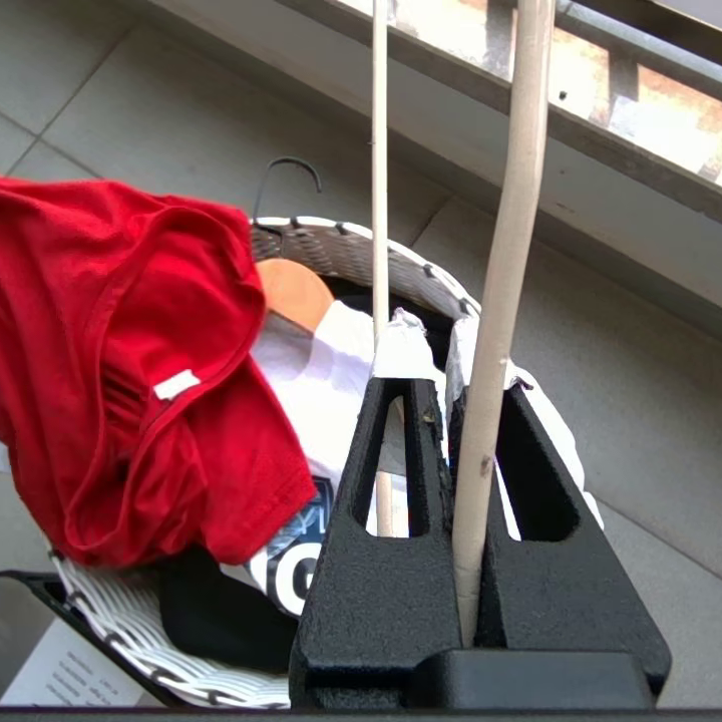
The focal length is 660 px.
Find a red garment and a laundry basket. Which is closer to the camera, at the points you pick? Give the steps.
Red garment: pixel (79, 284), depth ≈ 40.8 cm
Laundry basket: pixel (324, 244), depth ≈ 51.1 cm
Comparison: 40.8 < 51.1
Answer: red garment
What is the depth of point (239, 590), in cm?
45.7
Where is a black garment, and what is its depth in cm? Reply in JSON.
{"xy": [226, 625], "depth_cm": 45.5}
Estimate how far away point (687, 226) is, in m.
0.597
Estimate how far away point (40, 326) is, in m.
0.408
